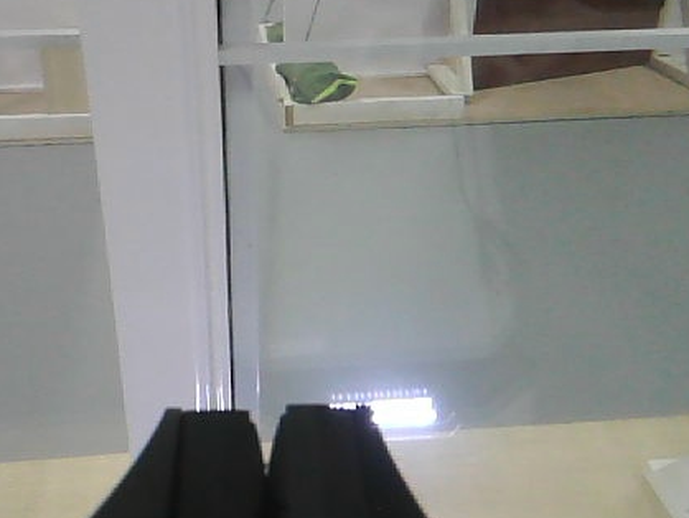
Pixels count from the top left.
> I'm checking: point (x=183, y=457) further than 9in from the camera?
No
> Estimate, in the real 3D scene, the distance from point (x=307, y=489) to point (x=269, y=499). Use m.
0.005
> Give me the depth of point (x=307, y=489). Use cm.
9.4
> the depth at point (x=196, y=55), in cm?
45.3
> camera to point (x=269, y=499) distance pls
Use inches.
3.7
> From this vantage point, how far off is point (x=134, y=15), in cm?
43.8
